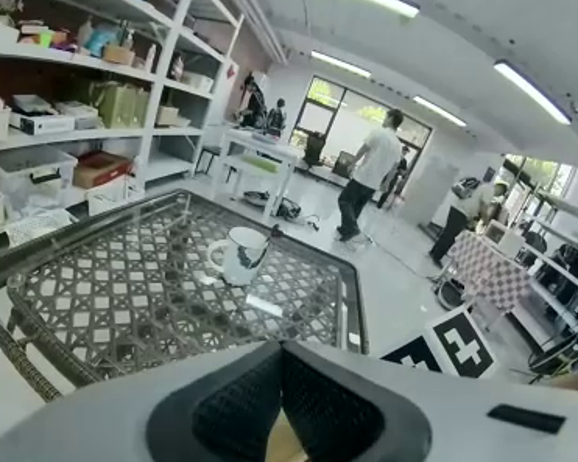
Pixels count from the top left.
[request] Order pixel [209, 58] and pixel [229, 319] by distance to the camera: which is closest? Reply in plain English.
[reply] In this photo, of pixel [209, 58] and pixel [229, 319], the one closer to the camera is pixel [229, 319].
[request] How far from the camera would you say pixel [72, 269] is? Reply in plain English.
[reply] From the lens, pixel [72, 269] is about 0.30 meters away.
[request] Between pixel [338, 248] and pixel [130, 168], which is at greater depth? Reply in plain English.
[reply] Comparing pixel [130, 168] and pixel [338, 248], the more distant object is pixel [338, 248].
